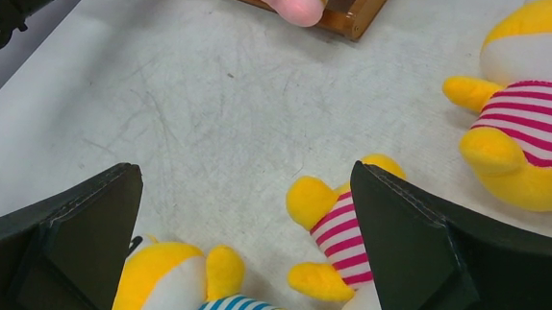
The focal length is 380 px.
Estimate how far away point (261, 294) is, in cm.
34.3
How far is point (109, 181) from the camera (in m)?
0.119
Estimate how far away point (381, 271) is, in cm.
12.0
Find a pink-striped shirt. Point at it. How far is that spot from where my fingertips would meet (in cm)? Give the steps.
Where the fingertips would meet: pixel (238, 166), depth ≈ 14.9 cm
Pink-striped shirt: pixel (337, 234), depth ≈ 27.9 cm
Ahead = object depth − fingertip depth = 27.9 − 14.9 = 13.0 cm
Right of the fingertips ≈ 7.0 cm
Down from the fingertips ≈ 6.7 cm
Total distance = √(ahead² + right² + down²) = √(13.0² + 7.0² + 6.7²) = 16.2 cm
